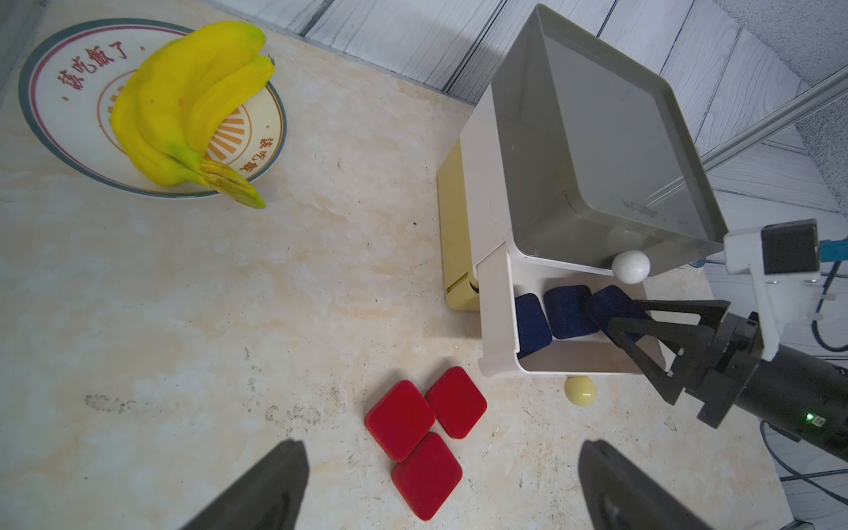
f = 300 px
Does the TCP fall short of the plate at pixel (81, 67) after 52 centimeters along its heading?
no

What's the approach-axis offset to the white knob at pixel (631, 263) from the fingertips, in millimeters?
I'd say 169 millimeters.

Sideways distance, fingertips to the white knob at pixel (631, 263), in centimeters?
I'd say 16.8 centimeters to the right.

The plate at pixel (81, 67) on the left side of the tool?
yes

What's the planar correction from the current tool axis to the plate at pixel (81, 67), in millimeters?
You'd move 330 millimeters to the left and 130 millimeters up.

